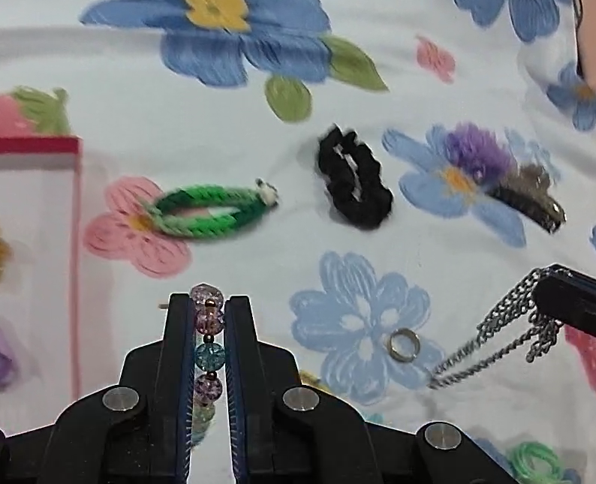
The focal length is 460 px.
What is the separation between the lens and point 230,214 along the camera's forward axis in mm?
302

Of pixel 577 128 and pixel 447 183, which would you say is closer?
pixel 447 183

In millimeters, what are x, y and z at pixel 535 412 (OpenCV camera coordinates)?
(181, 128, 297)

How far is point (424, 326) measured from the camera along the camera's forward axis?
1.036 ft

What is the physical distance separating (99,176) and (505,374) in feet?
1.076

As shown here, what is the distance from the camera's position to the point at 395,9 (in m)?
0.584

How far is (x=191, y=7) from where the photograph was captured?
0.438m

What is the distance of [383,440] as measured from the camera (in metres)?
0.079

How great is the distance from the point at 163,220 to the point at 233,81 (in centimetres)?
17.5

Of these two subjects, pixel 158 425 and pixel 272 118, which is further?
pixel 272 118

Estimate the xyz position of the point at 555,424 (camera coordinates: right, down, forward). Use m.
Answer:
(0.199, 0.139, 0.293)

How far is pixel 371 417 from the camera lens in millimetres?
259

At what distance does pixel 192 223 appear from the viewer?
0.286 metres

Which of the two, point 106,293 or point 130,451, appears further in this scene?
point 106,293

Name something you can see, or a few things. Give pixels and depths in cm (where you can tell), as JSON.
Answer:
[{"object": "red box", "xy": [71, 239], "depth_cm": 26.2}, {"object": "green band", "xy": [210, 209]}, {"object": "bead bracelet", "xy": [208, 352]}]

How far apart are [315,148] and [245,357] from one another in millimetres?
306

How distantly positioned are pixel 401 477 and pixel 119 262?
23.3 cm

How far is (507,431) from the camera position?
28.1cm
